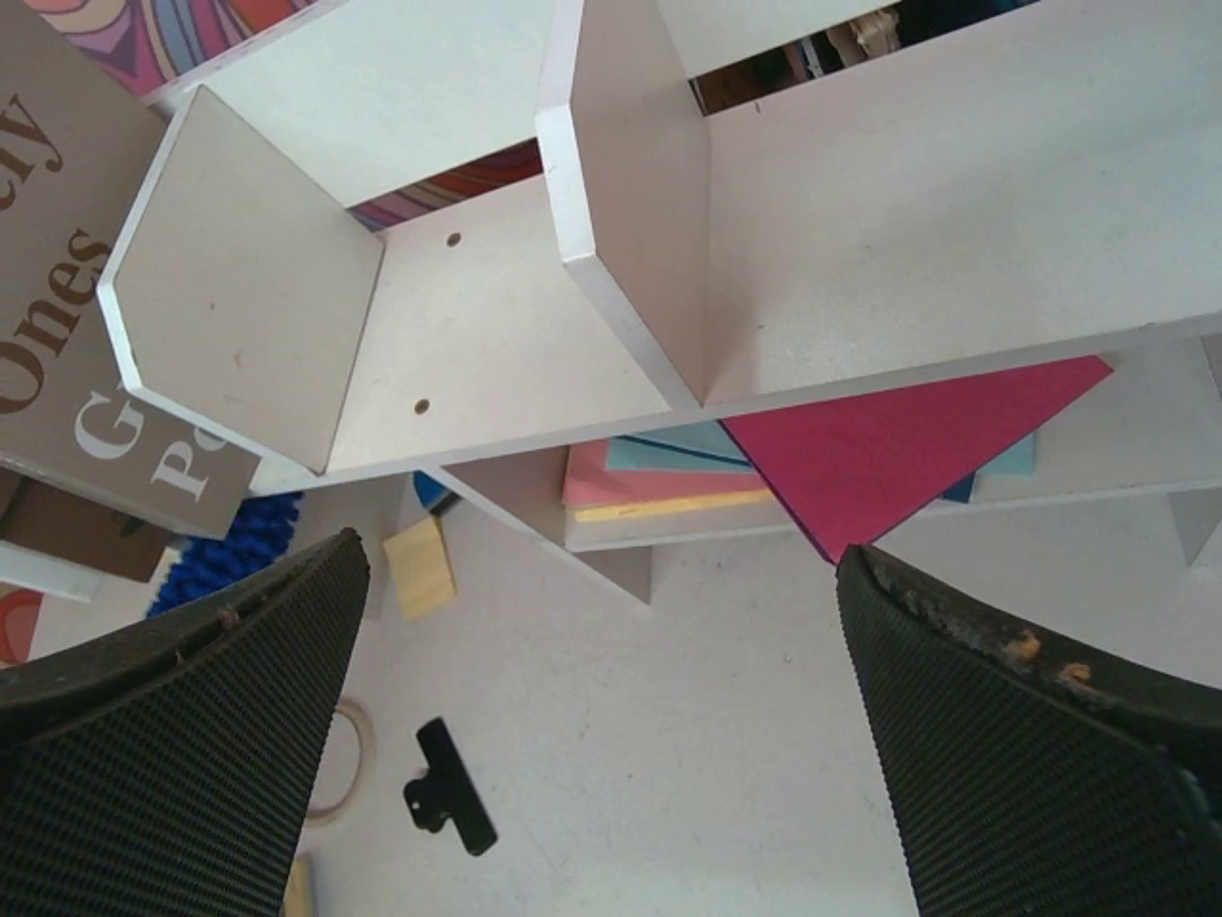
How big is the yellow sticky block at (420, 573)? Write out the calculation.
True span ≈ 7.7 cm
Edge pixels: (409, 527), (431, 613)
Span in pixels = √((431 − 409)² + (613 − 527)²) = 89 px
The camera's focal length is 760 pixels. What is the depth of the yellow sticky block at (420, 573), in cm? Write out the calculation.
Distance = focal length × true span / span in pixels = 760 × 7.7 / 89 = 65.8 cm
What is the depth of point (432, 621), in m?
0.604
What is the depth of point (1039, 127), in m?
0.256
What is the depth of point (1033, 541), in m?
0.436
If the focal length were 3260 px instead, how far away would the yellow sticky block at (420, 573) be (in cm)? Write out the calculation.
Distance = focal length × true span / span in pixels = 3260 × 7.7 / 89 = 282.0 cm
